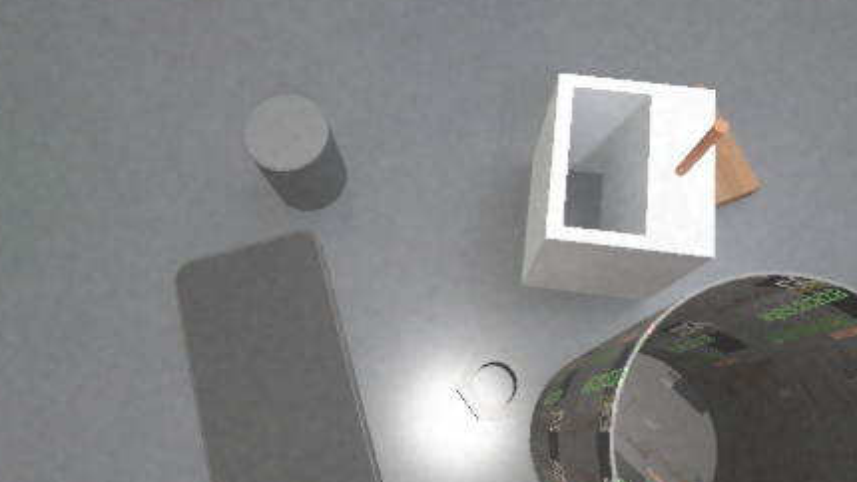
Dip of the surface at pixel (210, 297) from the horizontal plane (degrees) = 0
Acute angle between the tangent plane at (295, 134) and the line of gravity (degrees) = 90
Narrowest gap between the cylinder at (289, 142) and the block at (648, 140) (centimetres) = 10.0
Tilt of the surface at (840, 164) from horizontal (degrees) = 0
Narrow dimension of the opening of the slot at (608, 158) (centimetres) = 3.3
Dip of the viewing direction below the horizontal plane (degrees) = 71
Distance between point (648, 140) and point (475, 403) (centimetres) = 13.7
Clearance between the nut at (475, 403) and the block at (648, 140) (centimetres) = 3.6
